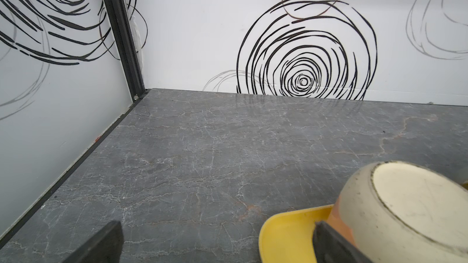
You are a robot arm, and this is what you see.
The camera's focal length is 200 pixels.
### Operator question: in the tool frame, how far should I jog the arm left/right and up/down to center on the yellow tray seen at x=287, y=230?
right 7.7 cm, then down 11.1 cm

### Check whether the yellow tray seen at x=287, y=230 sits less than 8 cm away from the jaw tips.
no

